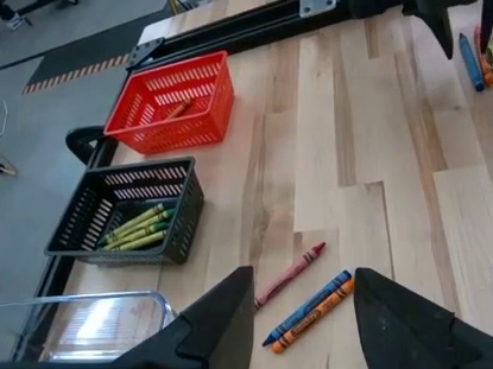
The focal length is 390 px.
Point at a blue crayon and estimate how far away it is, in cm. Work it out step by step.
Location: (345, 277)
Endpoints: (262, 345), (349, 272)
Span in the image = √((349 − 262)² + (345 − 272)²) = 114 px
Real span ≈ 9.3 cm
Distance from the camera = focal length × real span / span in the image = 390 × 9.3 / 114 = 31.8 cm
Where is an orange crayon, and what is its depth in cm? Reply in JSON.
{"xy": [334, 298], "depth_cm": 31.2}
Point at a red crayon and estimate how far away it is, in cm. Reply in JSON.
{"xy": [310, 255], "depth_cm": 34.1}
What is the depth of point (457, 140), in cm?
35.7
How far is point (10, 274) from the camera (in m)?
1.840
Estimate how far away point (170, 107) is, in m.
0.550
